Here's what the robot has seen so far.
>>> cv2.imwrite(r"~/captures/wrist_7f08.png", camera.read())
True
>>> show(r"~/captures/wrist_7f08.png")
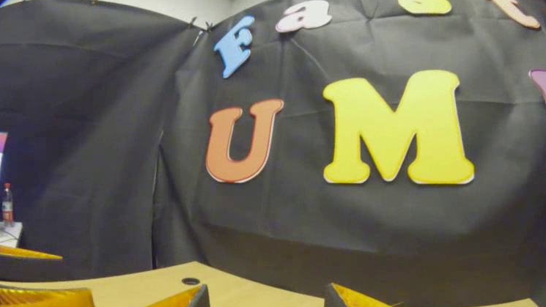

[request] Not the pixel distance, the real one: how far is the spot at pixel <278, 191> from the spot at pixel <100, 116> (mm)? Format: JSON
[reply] {"answer_mm": 980}
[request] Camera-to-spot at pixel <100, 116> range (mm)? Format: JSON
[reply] {"answer_mm": 916}
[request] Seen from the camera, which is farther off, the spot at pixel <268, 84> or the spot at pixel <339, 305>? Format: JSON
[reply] {"answer": "spot at pixel <268, 84>"}
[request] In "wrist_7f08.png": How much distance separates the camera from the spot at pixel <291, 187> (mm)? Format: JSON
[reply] {"answer_mm": 581}
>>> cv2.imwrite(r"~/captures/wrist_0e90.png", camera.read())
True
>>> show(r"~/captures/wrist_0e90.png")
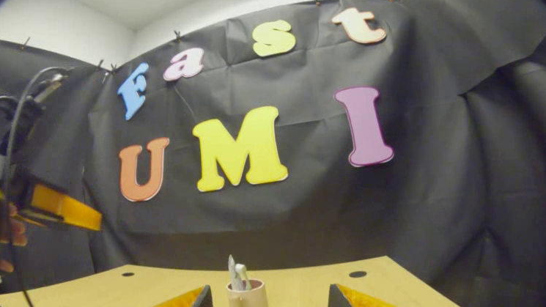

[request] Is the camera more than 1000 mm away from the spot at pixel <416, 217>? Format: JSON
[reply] {"answer": false}
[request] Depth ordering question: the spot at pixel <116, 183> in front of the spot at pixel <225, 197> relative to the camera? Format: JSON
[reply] {"answer": false}
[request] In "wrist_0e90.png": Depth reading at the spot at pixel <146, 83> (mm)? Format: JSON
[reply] {"answer_mm": 1163}
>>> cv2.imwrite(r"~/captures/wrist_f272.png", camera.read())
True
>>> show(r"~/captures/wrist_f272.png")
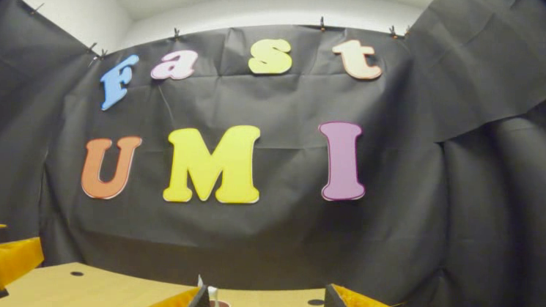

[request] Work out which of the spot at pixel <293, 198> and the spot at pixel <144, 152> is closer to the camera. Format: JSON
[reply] {"answer": "spot at pixel <293, 198>"}
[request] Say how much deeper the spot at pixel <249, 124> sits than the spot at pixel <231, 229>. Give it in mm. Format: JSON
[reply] {"answer_mm": 172}
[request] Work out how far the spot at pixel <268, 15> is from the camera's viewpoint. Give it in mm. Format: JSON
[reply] {"answer_mm": 1406}
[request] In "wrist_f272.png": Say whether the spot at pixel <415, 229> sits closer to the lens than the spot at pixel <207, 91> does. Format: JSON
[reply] {"answer": true}
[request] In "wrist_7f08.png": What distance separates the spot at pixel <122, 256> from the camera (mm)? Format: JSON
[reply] {"answer_mm": 836}
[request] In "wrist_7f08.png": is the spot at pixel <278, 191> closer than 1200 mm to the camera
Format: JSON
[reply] {"answer": true}
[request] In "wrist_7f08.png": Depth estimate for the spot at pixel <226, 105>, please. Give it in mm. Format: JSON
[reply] {"answer_mm": 879}
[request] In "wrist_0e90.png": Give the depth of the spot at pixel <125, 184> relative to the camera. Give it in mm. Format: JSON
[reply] {"answer_mm": 950}
